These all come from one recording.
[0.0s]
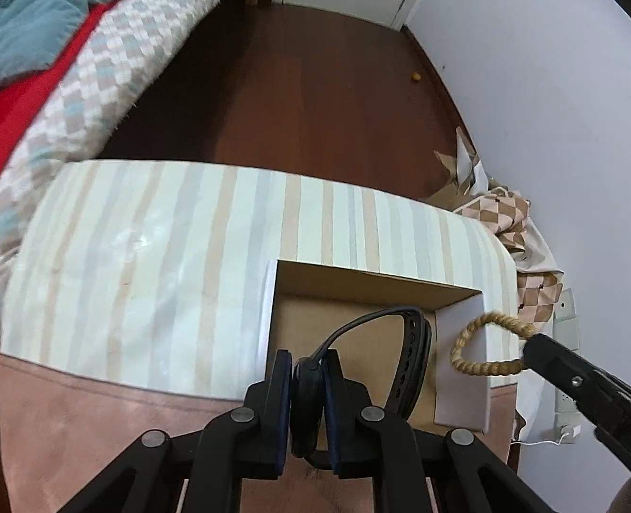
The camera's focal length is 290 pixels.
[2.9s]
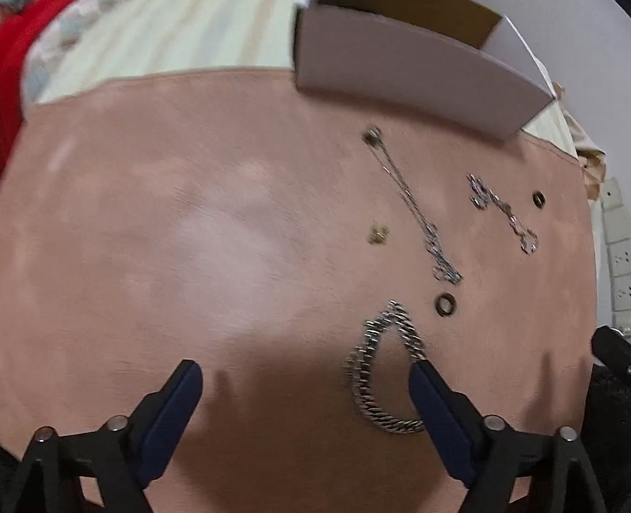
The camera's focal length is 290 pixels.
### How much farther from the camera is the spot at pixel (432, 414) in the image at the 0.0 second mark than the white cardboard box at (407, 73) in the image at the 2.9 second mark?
7.9 cm

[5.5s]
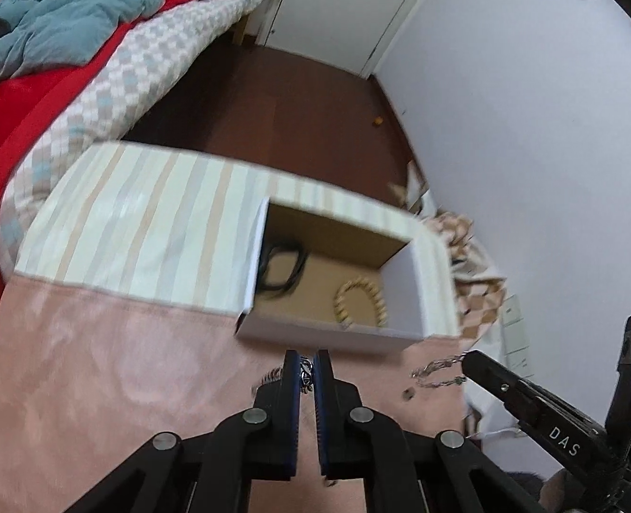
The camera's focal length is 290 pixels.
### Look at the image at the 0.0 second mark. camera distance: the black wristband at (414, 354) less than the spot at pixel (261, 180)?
yes

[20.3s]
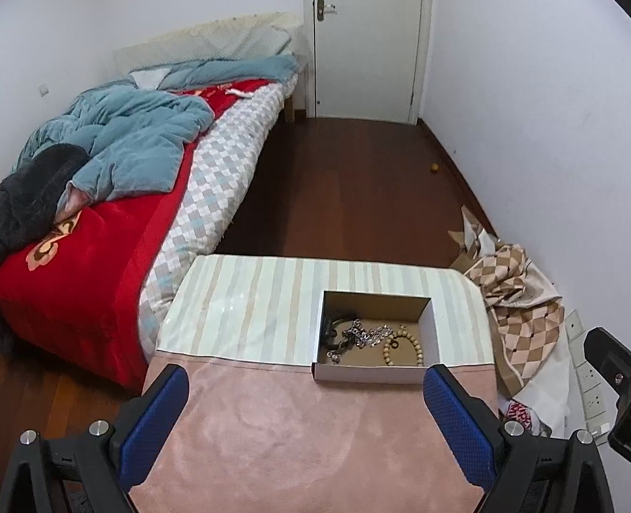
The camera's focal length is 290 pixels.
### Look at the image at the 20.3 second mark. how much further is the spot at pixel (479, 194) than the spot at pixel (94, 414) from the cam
68.2 cm

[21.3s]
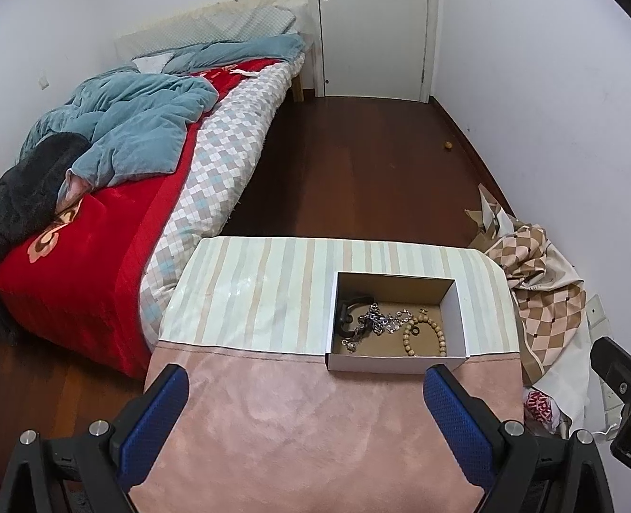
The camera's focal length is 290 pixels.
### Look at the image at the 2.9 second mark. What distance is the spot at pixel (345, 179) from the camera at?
16.8 cm

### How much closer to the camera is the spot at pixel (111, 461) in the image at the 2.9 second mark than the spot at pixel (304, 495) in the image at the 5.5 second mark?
16.2 cm

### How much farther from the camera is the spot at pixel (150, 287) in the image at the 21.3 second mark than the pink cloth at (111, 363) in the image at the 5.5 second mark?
24.3 cm

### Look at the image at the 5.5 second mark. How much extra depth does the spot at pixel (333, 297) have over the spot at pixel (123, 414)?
14.9 cm

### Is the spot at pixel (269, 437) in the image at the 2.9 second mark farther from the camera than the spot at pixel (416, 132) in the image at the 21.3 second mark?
no

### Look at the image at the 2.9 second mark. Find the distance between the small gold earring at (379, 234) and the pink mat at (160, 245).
12.4 cm

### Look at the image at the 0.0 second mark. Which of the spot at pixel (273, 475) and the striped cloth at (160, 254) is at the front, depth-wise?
the spot at pixel (273, 475)

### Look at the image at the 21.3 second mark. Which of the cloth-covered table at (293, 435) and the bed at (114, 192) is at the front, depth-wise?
the cloth-covered table

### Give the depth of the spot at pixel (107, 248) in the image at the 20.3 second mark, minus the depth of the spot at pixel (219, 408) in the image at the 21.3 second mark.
16.9 cm

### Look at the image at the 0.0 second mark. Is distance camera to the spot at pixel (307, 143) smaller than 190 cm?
yes

